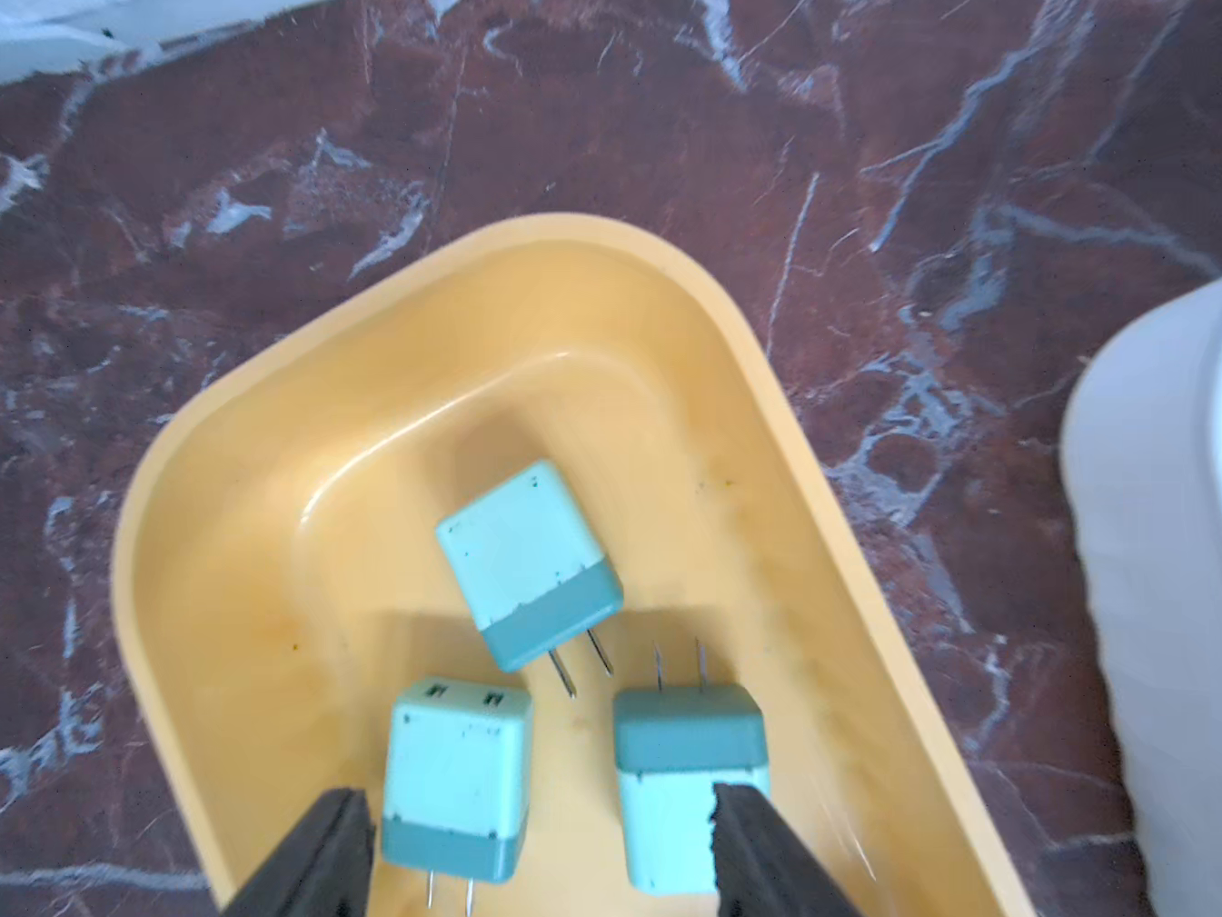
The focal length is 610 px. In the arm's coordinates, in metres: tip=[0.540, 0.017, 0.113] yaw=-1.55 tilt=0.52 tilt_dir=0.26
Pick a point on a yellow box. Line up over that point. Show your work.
Yellow box: at (199, 461)
Spot straight below the gripper: (582, 654)
Error right in the image ≈ -0.093 m
Error up in the image ≈ 0.056 m
Image right, in the arm's axes = (cos(yaw), sin(yaw)) = (cos(-1.55), sin(-1.55)) = (0.021, -1.000)
Image up, in the arm's axes = (-sin(yaw), cos(yaw)) = (1.000, 0.021)
Move = error right · image right + error up · image up = -0.093 · (0.021, -1.000) + 0.056 · (1.000, 0.021) = (0.054, 0.094) m
New position = tip + move = (0.540, 0.017) + (0.054, 0.094) = (0.594, 0.111) m
Distance to move = √(0.054² + 0.094²) = 0.108 m
Lined up to begin with (within 0.02 m)? 0.108 ≥ 0.02, so no
